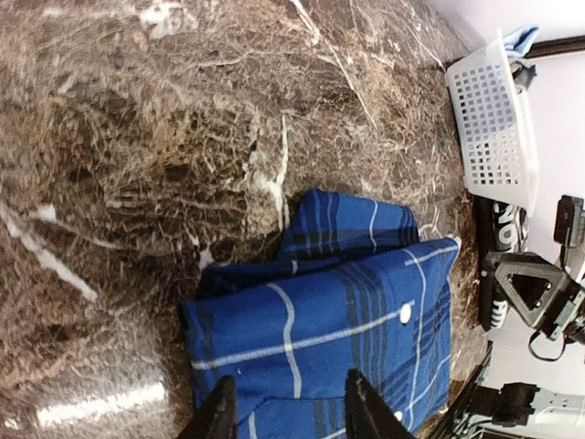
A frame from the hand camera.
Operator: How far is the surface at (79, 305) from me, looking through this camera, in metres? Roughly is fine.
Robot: About 0.11 m
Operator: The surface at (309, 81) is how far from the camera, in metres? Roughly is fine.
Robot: About 0.20 m
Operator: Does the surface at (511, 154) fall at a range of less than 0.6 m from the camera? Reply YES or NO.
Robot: YES
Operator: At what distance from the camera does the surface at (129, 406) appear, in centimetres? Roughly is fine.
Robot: About 12 cm
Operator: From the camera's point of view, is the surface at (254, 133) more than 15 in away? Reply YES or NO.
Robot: NO
